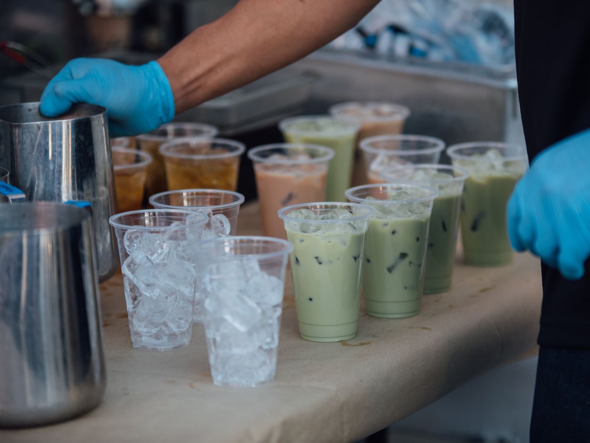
**Question:** Estimate depth: point (130, 260). Measure in mm. A rough figure will do.
**Answer:** About 1046 millimeters

**Question:** If you measured from the camera, how much farther would the blue nitrile glove seen at (113, 92) be than the clear plastic cup seen at (242, 306), in mm? A rough figure will do.
**Answer:** About 229 millimeters

**Question:** Estimate the camera's range to the green matcha iced drink seen at (326, 267). Measure in mm. A rough figure will do.
**Answer:** About 1072 millimeters

**Question:** how about point (534, 4), is it farther than 400 millimeters from the camera
True or false?
**Answer:** True

